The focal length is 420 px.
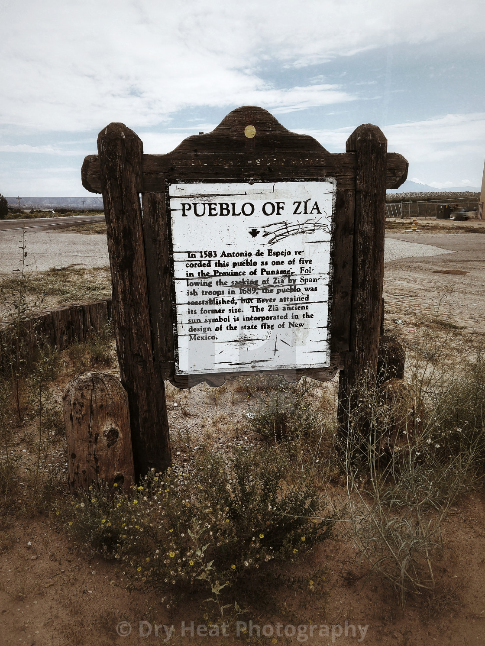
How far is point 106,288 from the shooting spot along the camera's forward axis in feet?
30.8

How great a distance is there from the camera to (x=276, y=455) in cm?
326

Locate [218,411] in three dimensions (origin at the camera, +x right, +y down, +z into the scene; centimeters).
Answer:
(-26, 92, 441)

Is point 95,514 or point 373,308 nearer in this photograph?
point 95,514

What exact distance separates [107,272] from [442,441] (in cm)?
1024

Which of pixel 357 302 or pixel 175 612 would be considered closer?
pixel 175 612

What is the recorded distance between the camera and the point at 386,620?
2137mm

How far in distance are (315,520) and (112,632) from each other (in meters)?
1.23

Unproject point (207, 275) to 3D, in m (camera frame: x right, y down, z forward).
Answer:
(-0.23, -0.32, 2.85)

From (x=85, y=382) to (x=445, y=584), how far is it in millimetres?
2413

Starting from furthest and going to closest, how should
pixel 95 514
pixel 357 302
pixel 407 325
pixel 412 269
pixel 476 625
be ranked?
pixel 412 269 > pixel 407 325 > pixel 357 302 > pixel 95 514 > pixel 476 625

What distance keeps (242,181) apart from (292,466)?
2108 millimetres

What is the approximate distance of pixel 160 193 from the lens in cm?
273

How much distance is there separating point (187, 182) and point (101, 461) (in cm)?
189

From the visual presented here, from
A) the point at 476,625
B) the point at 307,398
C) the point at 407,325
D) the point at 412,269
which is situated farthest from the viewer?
the point at 412,269

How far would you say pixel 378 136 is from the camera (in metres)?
2.84

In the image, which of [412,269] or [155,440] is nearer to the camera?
[155,440]

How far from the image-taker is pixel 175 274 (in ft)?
9.29

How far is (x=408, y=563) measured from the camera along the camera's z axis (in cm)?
232

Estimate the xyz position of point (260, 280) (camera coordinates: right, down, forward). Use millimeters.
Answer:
(123, -289, 2898)

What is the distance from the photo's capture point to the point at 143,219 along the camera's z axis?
2.76m

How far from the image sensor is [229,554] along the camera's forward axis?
228cm

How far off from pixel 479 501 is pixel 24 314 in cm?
499
